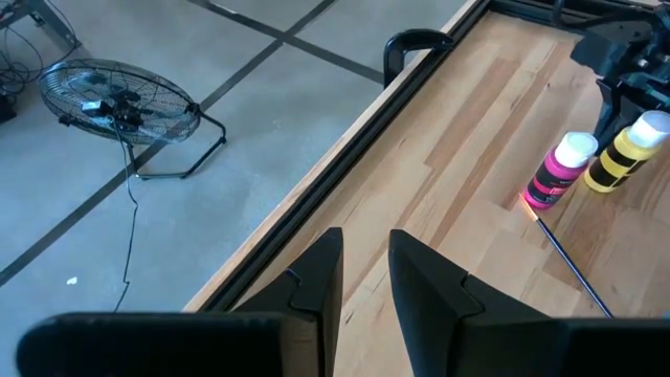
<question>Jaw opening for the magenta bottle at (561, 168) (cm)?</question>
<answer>Approx. 3.4 centimeters.</answer>
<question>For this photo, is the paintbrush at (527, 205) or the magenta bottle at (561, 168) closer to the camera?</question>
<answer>The magenta bottle.</answer>
